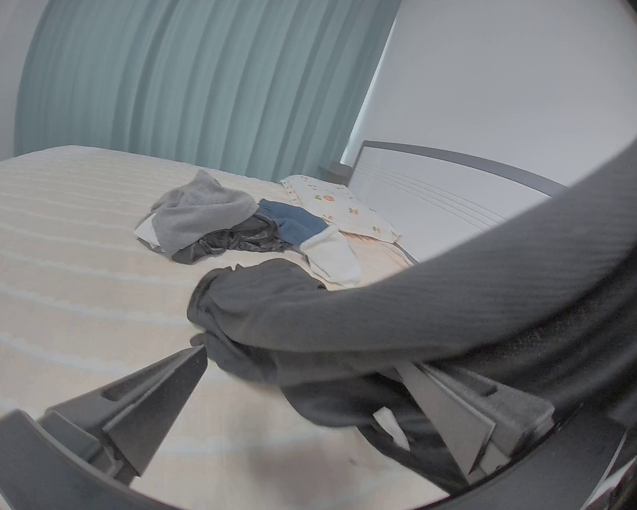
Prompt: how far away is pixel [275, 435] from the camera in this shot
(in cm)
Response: Around 16.0 centimeters

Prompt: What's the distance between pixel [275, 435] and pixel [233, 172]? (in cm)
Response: Around 159.8 centimeters

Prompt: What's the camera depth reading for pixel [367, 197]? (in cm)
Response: Around 110.4 centimeters

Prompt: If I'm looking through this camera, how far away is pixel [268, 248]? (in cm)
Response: Around 46.9 centimeters

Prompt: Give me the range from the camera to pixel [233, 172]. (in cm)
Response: Around 139.6 centimeters

